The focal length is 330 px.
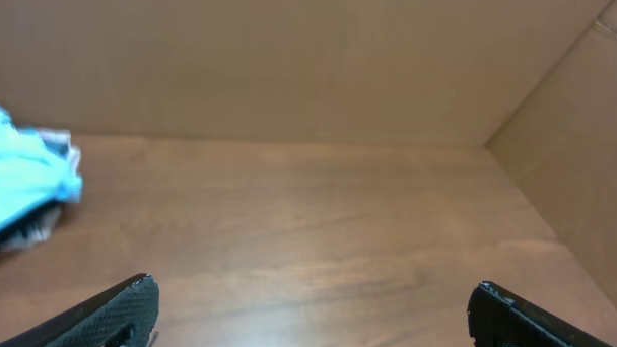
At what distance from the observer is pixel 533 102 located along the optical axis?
101.2 cm

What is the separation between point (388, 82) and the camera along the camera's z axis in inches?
33.44

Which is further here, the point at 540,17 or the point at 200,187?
the point at 540,17

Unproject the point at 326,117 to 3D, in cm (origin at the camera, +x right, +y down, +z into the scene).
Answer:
(4.8, -15.1, 89.0)

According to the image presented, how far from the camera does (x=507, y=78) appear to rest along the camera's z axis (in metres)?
0.94

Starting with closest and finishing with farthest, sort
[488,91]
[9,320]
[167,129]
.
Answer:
[9,320]
[167,129]
[488,91]

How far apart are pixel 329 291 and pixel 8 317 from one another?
51.2cm

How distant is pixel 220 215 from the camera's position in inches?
27.78

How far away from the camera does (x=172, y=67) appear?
27.02 inches

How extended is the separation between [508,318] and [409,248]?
2.438 ft

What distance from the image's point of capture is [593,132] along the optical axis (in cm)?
86.0

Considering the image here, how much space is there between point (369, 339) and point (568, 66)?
3.046 feet

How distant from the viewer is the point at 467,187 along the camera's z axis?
99.5cm

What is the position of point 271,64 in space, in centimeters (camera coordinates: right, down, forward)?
(-8.2, -24.1, 73.3)

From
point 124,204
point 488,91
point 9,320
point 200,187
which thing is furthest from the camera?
point 488,91

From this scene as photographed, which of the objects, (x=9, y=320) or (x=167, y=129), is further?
(x=167, y=129)

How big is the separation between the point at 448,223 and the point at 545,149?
16.62 inches

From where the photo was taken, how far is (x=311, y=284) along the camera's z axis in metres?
0.65

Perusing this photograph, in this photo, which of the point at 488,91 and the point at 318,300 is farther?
the point at 488,91

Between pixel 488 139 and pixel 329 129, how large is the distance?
2.039 ft

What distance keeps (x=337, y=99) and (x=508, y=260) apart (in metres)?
0.61

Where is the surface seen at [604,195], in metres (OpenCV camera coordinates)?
(0.778, 0.057, 0.840)

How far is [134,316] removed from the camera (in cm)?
8.4
